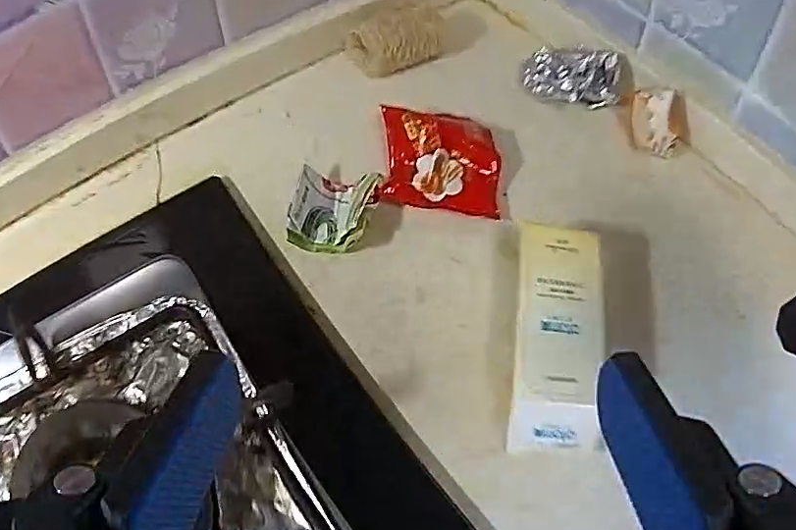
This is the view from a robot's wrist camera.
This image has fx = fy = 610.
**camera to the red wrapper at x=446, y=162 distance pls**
Roughly 41.3 centimetres

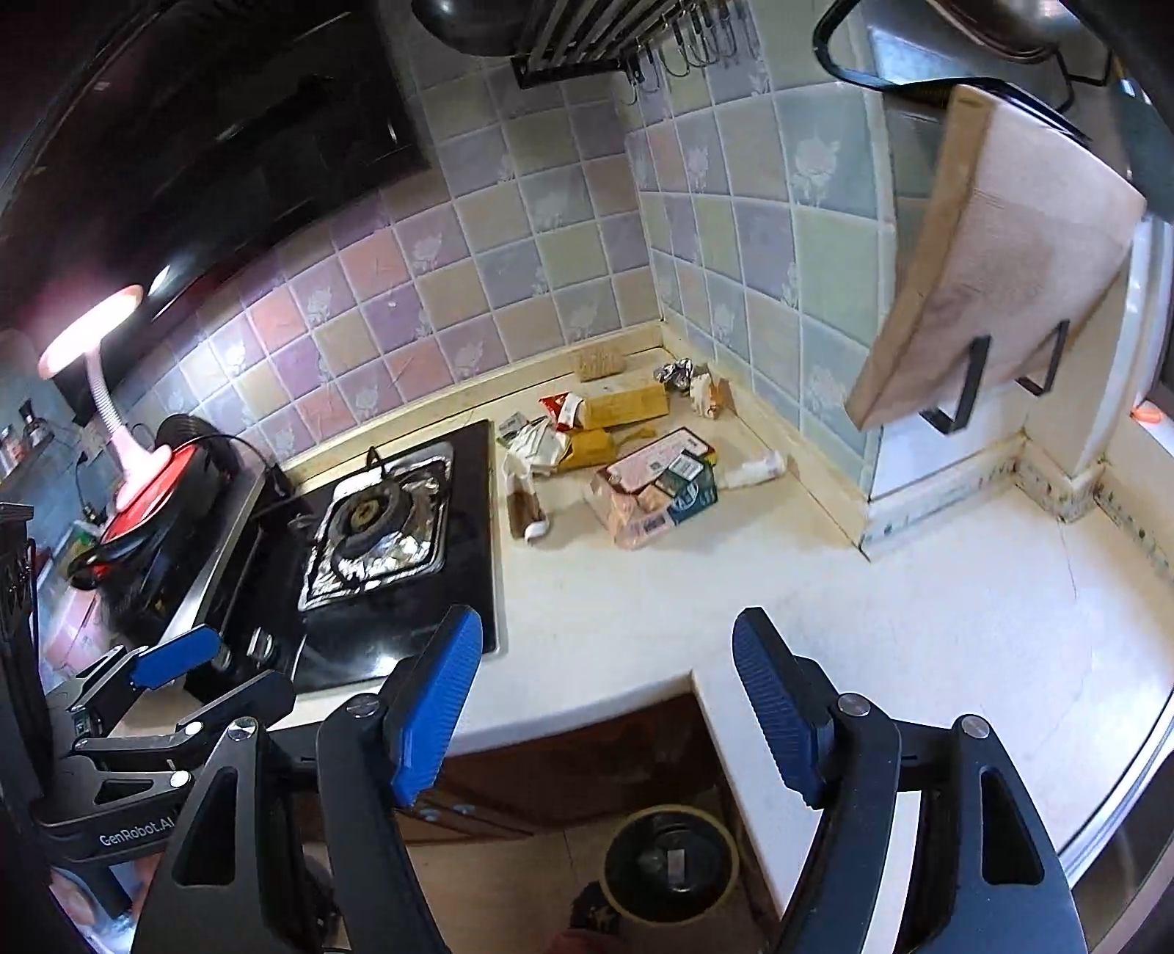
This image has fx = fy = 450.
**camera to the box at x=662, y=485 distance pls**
Roughly 41.6 centimetres

